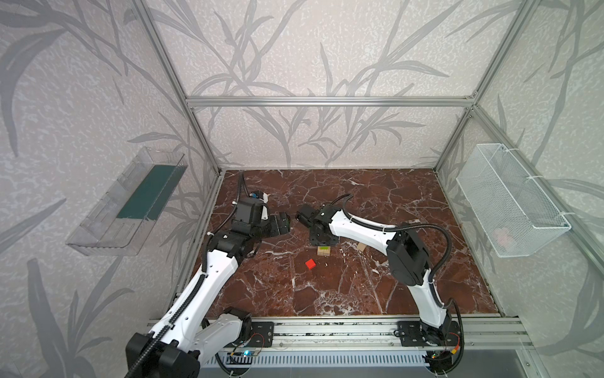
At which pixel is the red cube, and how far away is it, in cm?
(310, 263), 90.3 cm
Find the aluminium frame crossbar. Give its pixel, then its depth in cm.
(191, 101), 95.5 cm
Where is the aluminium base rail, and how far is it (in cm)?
(340, 333), 76.6 cm
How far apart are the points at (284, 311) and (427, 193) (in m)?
0.84
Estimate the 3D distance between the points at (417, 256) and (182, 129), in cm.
100.9
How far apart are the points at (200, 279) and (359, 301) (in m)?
0.57
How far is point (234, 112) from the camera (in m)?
1.03
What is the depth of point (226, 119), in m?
1.05
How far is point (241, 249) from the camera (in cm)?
53.3
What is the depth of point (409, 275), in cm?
52.7
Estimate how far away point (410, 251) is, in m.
0.56
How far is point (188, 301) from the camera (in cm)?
42.9
